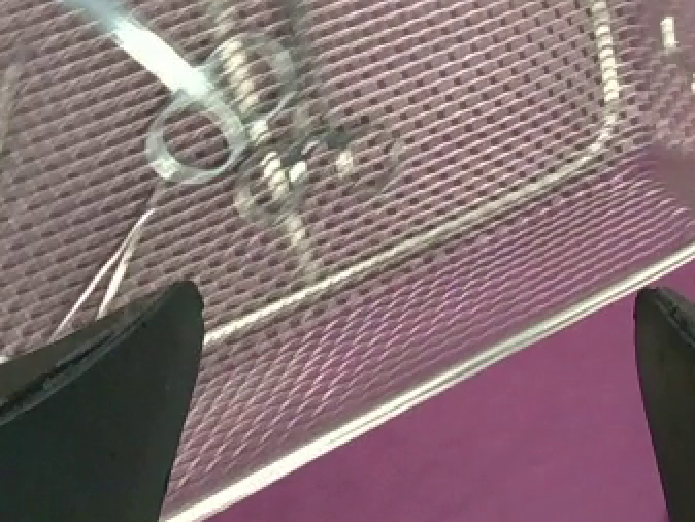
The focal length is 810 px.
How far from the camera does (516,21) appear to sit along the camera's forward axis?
0.31 meters

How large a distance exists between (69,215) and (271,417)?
0.10 metres

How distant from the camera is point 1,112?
0.26m

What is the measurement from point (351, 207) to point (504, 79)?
0.08m

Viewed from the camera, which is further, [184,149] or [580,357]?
[580,357]

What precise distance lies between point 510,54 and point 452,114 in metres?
0.03

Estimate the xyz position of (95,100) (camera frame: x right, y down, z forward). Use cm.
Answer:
(-8.1, -5.3, 27.2)

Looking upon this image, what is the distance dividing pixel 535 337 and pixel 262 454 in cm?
10.3

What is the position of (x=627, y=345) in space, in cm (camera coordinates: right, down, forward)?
(14.3, 4.3, 40.2)

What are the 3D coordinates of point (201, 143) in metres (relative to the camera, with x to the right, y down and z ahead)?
(-0.050, -0.041, 0.289)

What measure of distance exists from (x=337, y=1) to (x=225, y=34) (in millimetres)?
41

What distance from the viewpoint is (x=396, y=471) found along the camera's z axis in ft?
1.25

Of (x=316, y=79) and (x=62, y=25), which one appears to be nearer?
(x=62, y=25)

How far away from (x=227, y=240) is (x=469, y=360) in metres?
0.10

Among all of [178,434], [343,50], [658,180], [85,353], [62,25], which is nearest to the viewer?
[85,353]

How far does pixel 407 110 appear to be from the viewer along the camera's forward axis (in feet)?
1.02

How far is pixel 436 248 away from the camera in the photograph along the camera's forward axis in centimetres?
33.8

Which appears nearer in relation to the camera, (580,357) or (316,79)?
(316,79)

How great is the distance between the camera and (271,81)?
288 mm

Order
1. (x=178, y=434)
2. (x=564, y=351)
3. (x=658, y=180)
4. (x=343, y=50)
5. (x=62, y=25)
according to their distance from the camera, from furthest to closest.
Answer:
(x=564, y=351)
(x=658, y=180)
(x=343, y=50)
(x=62, y=25)
(x=178, y=434)

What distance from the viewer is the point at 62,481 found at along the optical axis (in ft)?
0.34

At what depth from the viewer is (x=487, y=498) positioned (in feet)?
1.34

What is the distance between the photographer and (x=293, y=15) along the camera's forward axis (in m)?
0.28
